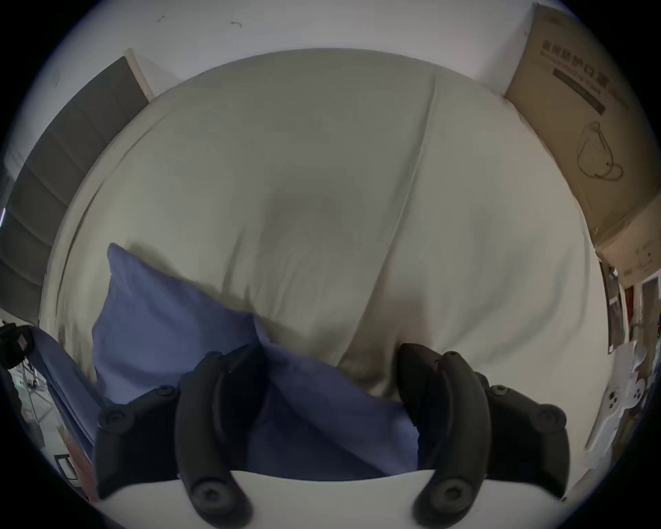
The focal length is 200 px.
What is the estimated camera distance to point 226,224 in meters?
0.09

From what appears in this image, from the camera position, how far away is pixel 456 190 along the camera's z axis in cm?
9.5

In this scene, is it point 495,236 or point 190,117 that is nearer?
point 495,236

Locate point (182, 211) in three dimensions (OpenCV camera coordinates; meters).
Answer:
(-0.093, -0.034, 0.097)

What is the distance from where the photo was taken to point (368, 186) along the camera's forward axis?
9.6 cm

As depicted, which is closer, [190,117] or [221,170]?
[221,170]

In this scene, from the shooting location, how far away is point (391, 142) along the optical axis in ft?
0.35

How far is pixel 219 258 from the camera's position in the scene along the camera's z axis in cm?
8.9

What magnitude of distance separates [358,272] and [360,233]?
0.059ft

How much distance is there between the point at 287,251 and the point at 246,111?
143mm

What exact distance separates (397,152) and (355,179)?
0.04 meters

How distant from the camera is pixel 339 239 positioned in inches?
3.55

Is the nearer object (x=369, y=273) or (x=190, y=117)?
(x=369, y=273)

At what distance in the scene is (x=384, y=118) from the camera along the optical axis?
11.6 centimetres

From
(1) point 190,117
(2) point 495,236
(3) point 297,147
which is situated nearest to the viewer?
(2) point 495,236

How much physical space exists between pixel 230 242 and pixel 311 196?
47mm

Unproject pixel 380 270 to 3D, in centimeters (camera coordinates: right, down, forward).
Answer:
(2.4, 0.3, 9.0)

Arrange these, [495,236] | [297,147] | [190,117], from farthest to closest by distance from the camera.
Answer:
[190,117], [297,147], [495,236]

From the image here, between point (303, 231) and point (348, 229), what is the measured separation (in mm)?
21

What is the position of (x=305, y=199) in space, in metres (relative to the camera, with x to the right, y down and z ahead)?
(-0.013, -0.033, 0.095)

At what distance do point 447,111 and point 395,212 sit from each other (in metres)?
0.15

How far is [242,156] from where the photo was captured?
0.11m

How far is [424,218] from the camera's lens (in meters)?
0.09
